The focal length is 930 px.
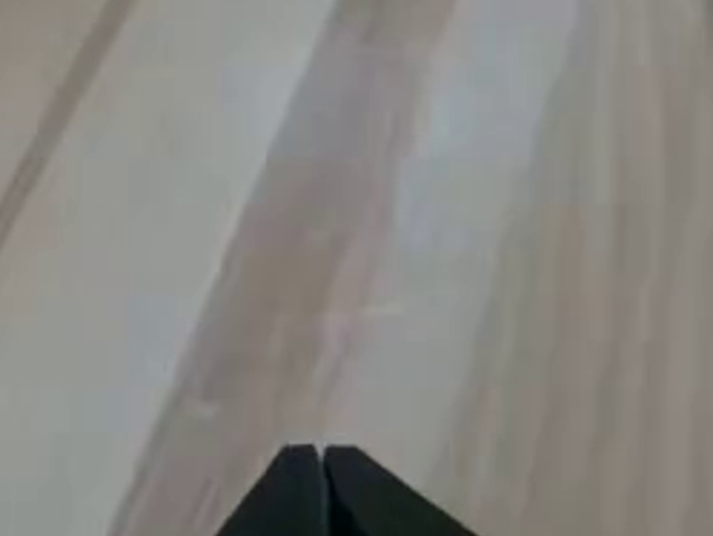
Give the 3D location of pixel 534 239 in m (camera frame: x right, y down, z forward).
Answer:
(0.031, -0.005, 0.171)

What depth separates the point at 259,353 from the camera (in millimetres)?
162

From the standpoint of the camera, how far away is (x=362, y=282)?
6.59 inches

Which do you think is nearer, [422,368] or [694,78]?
[422,368]

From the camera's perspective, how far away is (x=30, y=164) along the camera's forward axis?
17.9cm

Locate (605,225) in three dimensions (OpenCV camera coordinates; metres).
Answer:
(0.043, -0.007, 0.172)

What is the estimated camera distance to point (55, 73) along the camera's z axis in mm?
189

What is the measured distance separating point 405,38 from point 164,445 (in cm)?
9.4

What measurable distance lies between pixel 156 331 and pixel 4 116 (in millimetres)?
60

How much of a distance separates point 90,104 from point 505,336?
0.308 ft

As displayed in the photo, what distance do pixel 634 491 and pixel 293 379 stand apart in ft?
0.187

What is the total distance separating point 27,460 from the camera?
15.3cm

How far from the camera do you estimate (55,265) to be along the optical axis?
16.9 cm

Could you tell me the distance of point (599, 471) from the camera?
0.500 ft

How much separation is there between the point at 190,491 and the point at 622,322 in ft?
0.256

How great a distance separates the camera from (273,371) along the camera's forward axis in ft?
0.525

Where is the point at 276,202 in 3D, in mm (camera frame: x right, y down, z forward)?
(-16, -12, 175)

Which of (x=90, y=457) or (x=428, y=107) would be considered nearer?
(x=90, y=457)

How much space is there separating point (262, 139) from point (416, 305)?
46 mm

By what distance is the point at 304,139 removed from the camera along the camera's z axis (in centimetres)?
18.1

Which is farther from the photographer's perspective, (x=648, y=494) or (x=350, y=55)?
(x=350, y=55)
